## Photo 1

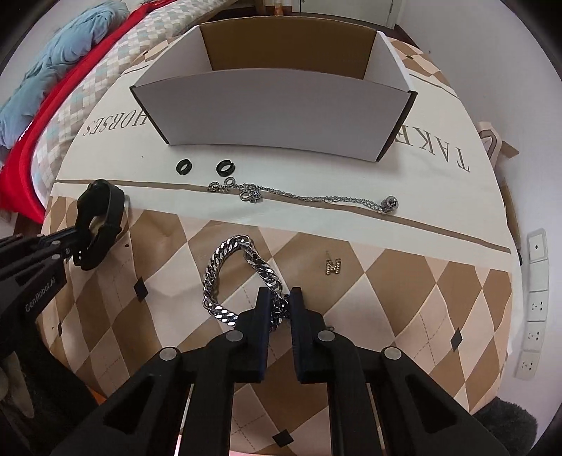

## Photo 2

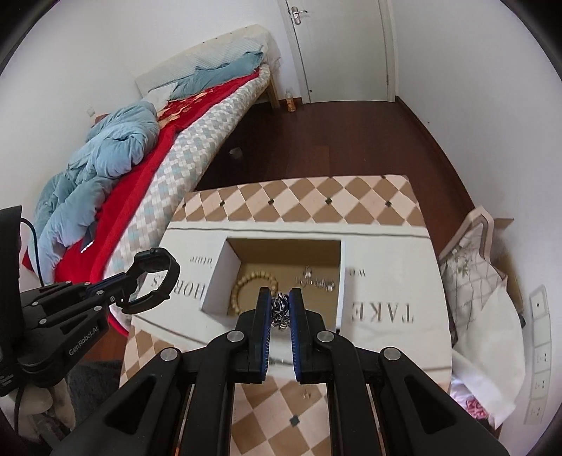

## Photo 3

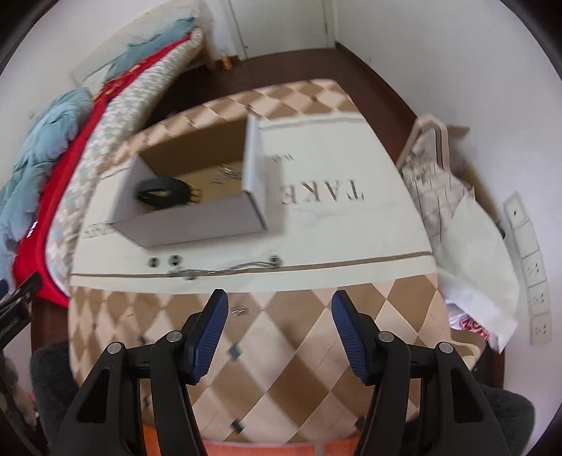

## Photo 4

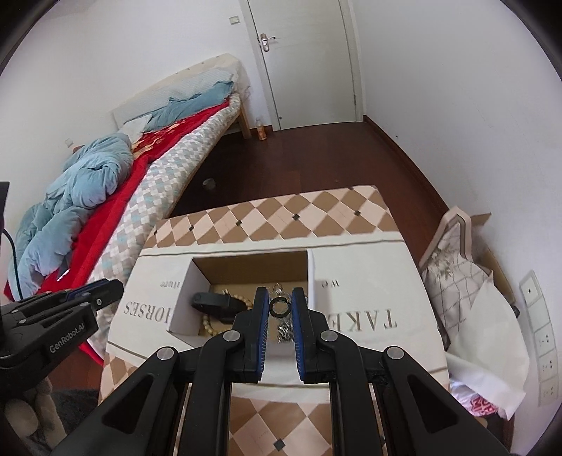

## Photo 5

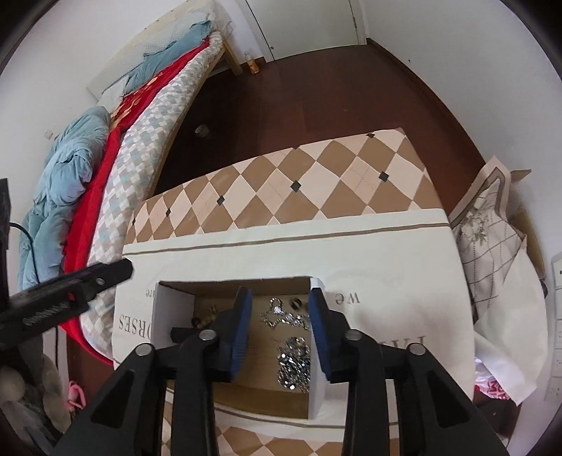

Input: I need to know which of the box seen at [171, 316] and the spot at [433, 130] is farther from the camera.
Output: the spot at [433, 130]
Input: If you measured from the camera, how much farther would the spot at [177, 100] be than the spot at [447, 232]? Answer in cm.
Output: 48.2 cm
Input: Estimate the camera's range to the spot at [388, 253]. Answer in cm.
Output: 21.8 cm
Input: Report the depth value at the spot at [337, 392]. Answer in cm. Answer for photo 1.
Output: 4.6 cm
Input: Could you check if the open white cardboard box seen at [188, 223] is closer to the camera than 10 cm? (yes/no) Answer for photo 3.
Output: no
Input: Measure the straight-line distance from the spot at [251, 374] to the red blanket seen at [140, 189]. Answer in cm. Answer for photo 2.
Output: 68.4 cm
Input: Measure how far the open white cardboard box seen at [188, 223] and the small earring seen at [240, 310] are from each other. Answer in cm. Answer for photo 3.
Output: 10.1 cm
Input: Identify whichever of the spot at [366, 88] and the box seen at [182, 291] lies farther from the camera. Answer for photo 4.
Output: the spot at [366, 88]
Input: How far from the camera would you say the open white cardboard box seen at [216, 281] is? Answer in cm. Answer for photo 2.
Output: 29.7 cm
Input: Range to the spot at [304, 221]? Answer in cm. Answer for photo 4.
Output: 41.1 cm
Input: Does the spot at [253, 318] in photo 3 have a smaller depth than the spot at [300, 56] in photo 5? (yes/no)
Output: yes
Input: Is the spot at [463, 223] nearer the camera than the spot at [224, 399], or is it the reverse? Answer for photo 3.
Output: the spot at [224, 399]
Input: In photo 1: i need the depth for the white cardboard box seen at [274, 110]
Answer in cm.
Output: 11.5 cm
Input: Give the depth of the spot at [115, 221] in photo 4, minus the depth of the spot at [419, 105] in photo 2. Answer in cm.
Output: -61.8 cm
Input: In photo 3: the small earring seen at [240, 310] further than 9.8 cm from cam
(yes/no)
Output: yes
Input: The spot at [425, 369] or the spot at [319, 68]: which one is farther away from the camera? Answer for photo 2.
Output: the spot at [319, 68]
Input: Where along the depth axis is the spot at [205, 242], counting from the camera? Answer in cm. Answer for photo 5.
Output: 30.3 cm
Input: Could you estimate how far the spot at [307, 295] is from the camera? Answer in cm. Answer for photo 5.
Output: 22.9 cm
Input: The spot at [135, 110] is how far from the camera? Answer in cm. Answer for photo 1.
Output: 18.4 cm
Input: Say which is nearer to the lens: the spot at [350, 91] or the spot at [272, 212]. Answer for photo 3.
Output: the spot at [272, 212]
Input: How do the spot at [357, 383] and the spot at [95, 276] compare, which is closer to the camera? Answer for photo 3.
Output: the spot at [357, 383]
